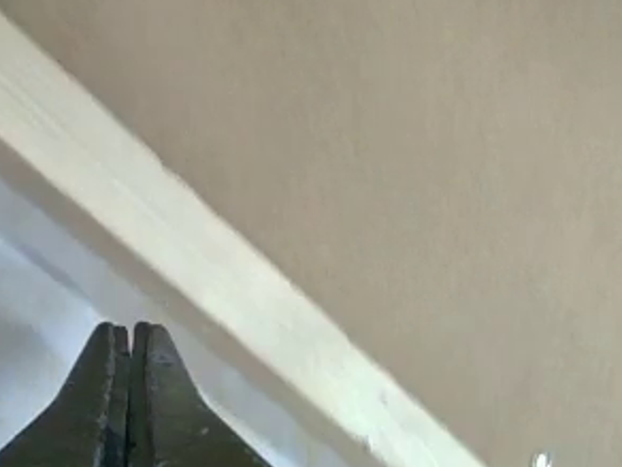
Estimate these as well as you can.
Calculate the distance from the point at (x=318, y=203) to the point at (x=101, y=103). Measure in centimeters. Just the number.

5.4

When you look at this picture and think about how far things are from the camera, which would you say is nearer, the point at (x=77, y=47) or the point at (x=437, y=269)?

point at (x=77, y=47)

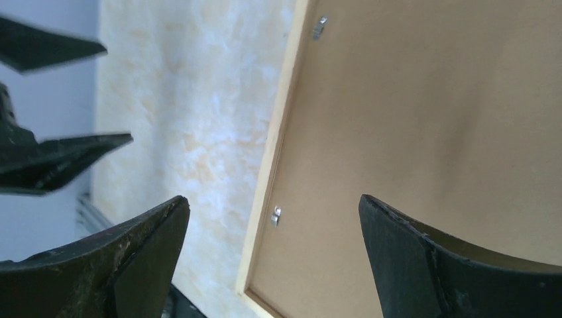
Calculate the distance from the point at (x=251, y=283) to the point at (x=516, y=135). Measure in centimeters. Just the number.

29.7

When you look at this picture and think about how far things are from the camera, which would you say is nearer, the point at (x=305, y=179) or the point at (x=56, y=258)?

point at (x=56, y=258)

